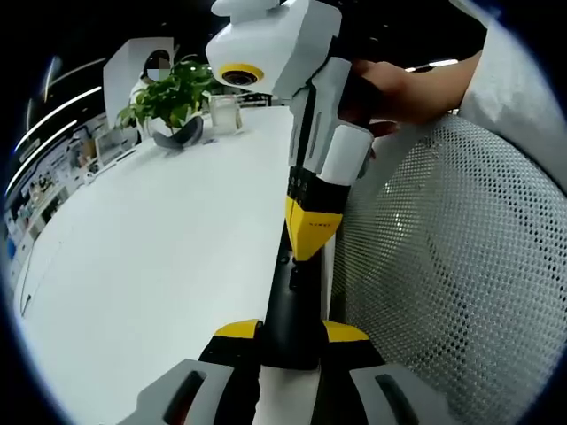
the spot at pixel <254, 201> depth value ... 24.7cm
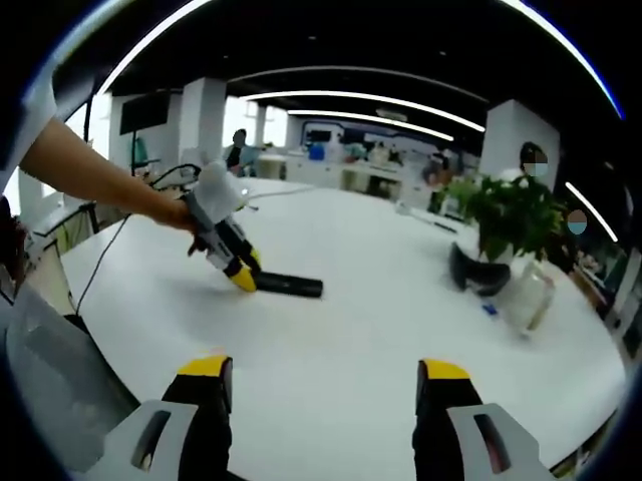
the spot at pixel <192, 102> depth value ... 228.1cm
